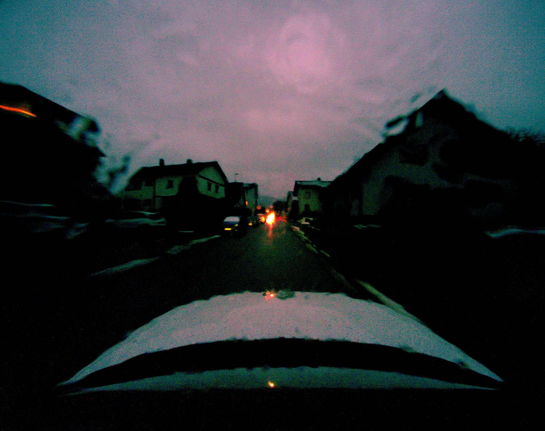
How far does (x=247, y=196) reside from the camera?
2153 inches

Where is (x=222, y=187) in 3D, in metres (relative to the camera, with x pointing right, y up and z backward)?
(-8.46, 4.17, -32.15)

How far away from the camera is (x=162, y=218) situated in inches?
540

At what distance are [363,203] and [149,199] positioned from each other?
27.7m

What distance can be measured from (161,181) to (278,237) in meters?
22.0

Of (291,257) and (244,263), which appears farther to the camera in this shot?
(291,257)

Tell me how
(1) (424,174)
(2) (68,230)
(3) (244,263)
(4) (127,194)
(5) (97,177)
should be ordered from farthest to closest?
(4) (127,194)
(5) (97,177)
(1) (424,174)
(2) (68,230)
(3) (244,263)

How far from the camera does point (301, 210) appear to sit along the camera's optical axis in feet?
149

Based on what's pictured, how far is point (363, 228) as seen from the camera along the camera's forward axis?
979cm

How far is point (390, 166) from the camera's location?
14.3 meters

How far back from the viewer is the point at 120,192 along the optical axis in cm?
2968

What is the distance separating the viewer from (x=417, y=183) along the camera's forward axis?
14.2m

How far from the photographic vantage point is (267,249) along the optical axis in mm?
9262

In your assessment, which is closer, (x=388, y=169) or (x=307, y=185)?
(x=388, y=169)

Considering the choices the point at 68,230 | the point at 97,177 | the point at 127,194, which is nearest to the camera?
the point at 68,230

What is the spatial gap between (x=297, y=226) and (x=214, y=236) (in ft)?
33.3

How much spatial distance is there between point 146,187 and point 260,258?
93.0 feet

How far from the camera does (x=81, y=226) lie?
8482mm

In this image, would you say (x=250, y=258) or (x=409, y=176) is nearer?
(x=250, y=258)

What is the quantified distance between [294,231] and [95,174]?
16.6 meters

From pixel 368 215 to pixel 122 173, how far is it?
32722 millimetres

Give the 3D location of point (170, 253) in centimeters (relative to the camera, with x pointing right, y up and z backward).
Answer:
(-449, -164, -863)

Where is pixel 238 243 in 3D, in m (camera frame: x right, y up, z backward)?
(-2.02, -1.57, -10.98)
